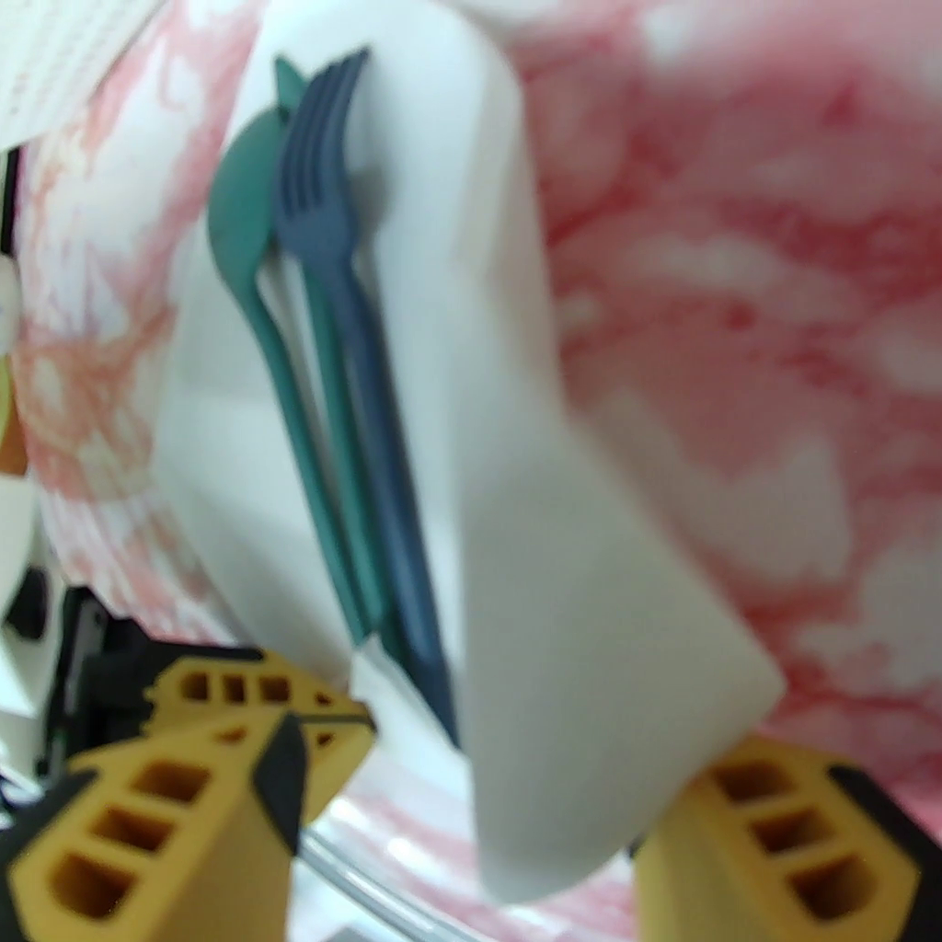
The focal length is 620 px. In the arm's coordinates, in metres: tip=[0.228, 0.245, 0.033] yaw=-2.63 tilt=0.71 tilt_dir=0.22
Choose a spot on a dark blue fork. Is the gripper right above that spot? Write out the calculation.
Dark blue fork: pixel (324, 174)
Where the gripper would land: (579, 655)
Gap right in the image: about -0.047 m
Gap up in the image: about 0.090 m
Image right, in the arm's axes = (cos(yaw), sin(yaw)) = (cos(-2.63), sin(-2.63)) = (-0.872, -0.490)
Image up, in the arm's axes = (-sin(yaw), cos(yaw)) = (0.490, -0.872)
Move = gap right * image right + gap up * image up = -0.047 * (-0.872, -0.490) + 0.090 * (0.490, -0.872) = (0.085, -0.055) m
Goal = tip + move = (0.228, 0.245) + (0.085, -0.055) = (0.313, 0.190) m
Length of the move = sqrt(0.085^2 + (-0.055)^2) = 0.101 m
Lined up (within 0.02 m)? 0.101 >= 0.02, so no
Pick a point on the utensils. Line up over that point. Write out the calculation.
Utensils: pixel (343, 442)
Where the gripper would land: (579, 655)
Gap right in the image: about -0.056 m
Gap up in the image: about 0.036 m
Image right, in the arm's axes = (cos(yaw), sin(yaw)) = (cos(-2.63), sin(-2.63)) = (-0.872, -0.490)
Image up, in the arm's axes = (-sin(yaw), cos(yaw)) = (0.490, -0.872)
Move = gap right * image right + gap up * image up = -0.056 * (-0.872, -0.490) + 0.036 * (0.490, -0.872) = (0.066, -0.004) m
Goal = tip + move = (0.228, 0.245) + (0.066, -0.004) = (0.294, 0.241) m
Length of the move = sqrt(0.066^2 + (-0.004)^2) = 0.066 m
Lined up before moving (within 0.02 m)? 0.066 >= 0.02, so no
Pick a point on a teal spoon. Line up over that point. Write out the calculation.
Teal spoon: pixel (241, 213)
Where the gripper would land: (579, 655)
Gap right in the image: about -0.077 m
Gap up in the image: about 0.087 m
Image right, in the arm's axes = (cos(yaw), sin(yaw)) = (cos(-2.63), sin(-2.63)) = (-0.872, -0.490)
Image up, in the arm's axes = (-sin(yaw), cos(yaw)) = (0.490, -0.872)
Move = gap right * image right + gap up * image up = -0.077 * (-0.872, -0.490) + 0.087 * (0.490, -0.872) = (0.110, -0.038) m
Goal = tip + move = (0.228, 0.245) + (0.110, -0.038) = (0.338, 0.207) m
Length of the move = sqrt(0.110^2 + (-0.038)^2) = 0.116 m
Lined up before moving (within 0.02 m)? 0.116 >= 0.02, so no
